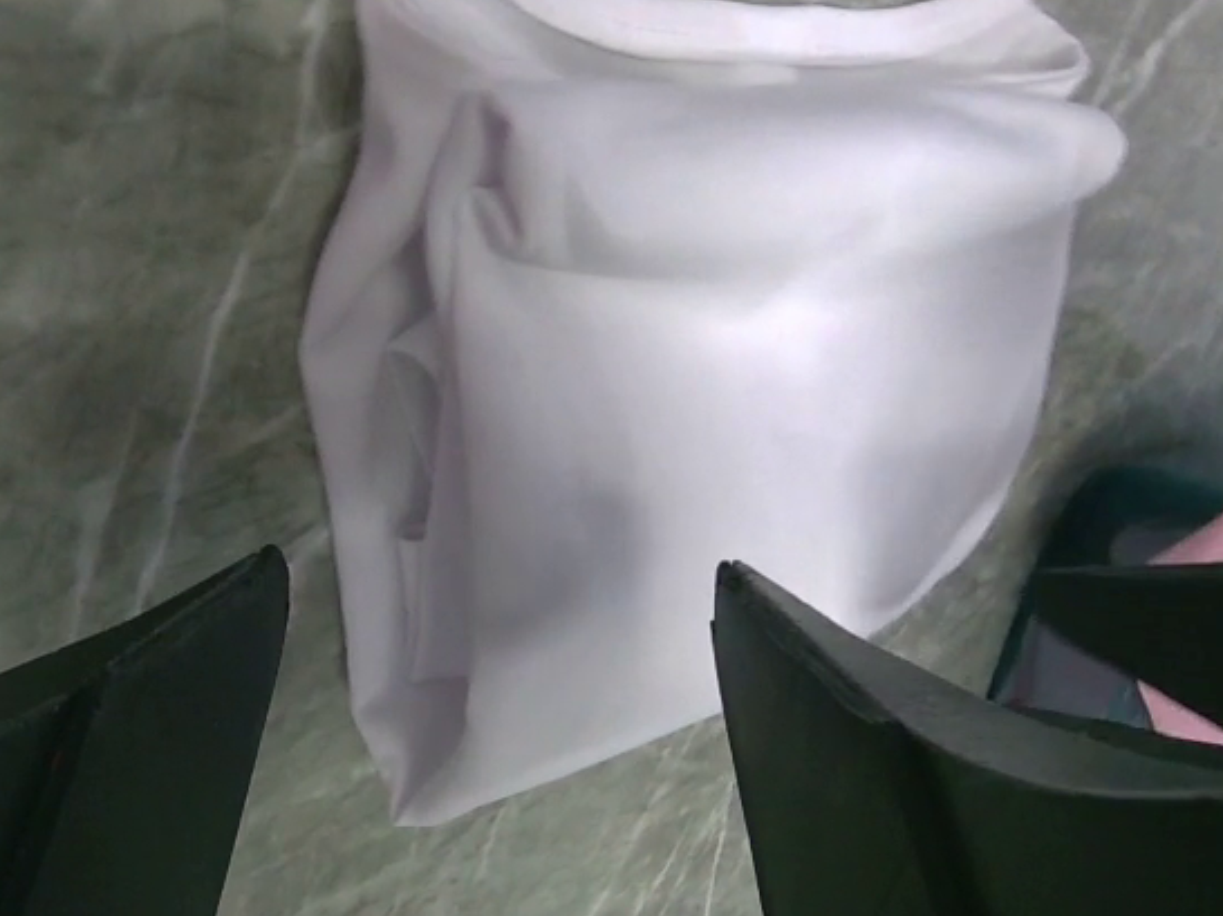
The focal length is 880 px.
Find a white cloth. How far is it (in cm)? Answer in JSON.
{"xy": [686, 290], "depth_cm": 18.3}
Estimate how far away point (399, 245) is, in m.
0.167
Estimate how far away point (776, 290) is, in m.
0.201
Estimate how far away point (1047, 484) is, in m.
0.422
